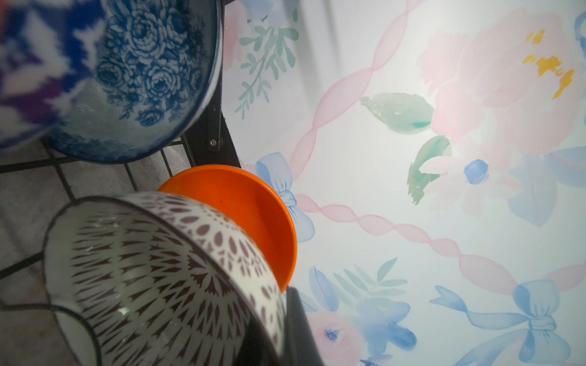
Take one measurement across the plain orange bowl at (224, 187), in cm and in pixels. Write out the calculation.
Real size ≈ 9.2 cm
Edge pixels: (190, 168), (296, 256)
Size in pixels = √((296 - 190)² + (256 - 168)²) = 138 px
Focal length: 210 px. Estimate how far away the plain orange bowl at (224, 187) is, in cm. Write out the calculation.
Depth = focal length × real size / size in pixels = 210 × 9.2 / 138 = 14.0 cm
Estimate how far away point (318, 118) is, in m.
0.281
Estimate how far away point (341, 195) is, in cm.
30.3
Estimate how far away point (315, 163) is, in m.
0.297
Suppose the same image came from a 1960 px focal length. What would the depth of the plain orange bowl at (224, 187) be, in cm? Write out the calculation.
Depth = focal length × real size / size in pixels = 1960 × 9.2 / 138 = 130.7 cm
